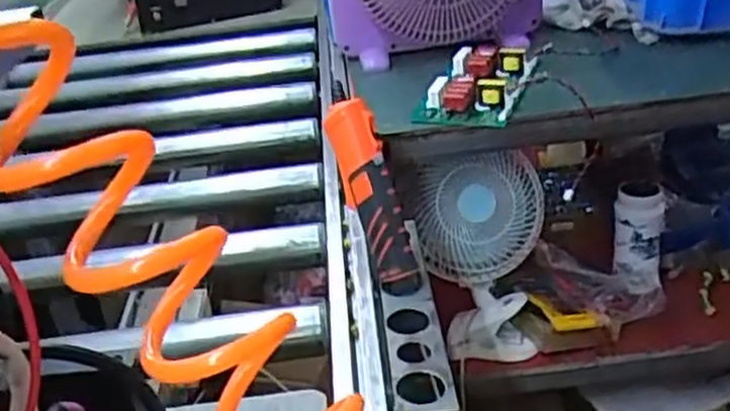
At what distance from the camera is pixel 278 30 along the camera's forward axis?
1.379m

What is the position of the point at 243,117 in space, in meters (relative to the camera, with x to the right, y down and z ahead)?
(-0.183, -0.132, 1.176)

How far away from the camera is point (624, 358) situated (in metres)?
1.137

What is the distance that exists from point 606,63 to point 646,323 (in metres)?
0.400

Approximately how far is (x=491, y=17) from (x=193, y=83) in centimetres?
50.0

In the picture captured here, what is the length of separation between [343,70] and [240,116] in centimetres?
17.1

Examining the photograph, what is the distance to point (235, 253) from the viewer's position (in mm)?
830

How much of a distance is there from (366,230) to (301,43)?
26.37 inches

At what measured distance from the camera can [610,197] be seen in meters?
1.429

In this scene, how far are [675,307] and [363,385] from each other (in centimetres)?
76.8

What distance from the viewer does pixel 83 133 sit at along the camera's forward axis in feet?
3.578

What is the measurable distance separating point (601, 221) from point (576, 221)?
0.063m

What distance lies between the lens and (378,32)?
3.512 feet

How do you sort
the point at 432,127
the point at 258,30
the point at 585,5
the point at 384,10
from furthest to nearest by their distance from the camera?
the point at 258,30 → the point at 585,5 → the point at 384,10 → the point at 432,127

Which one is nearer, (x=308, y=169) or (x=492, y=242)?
(x=308, y=169)

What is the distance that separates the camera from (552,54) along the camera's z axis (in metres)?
1.020

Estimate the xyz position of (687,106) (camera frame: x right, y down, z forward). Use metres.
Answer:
(0.389, -0.119, 0.942)

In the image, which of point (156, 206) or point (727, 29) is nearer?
point (156, 206)

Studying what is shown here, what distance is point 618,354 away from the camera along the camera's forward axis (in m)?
1.133

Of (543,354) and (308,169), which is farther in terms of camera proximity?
(543,354)

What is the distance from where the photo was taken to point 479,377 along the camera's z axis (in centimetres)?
115.6

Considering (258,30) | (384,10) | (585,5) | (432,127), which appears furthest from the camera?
(258,30)

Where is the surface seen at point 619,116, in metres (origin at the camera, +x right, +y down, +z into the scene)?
(0.309, -0.107, 0.948)
